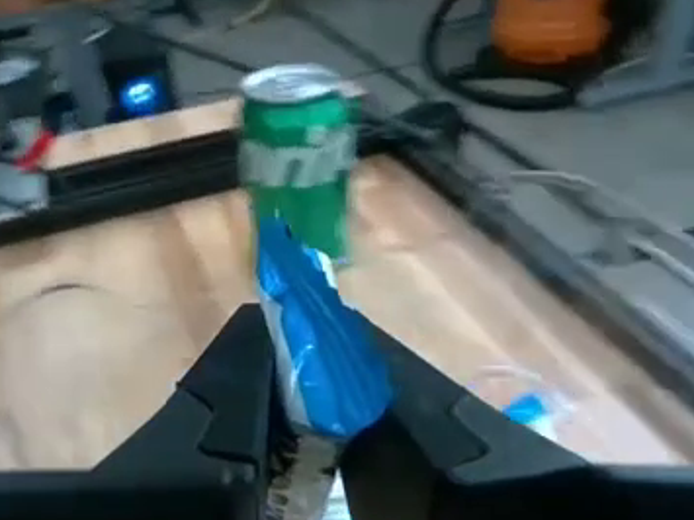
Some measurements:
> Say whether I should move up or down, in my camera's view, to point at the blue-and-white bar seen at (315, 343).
Up
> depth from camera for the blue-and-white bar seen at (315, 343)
8.3 cm
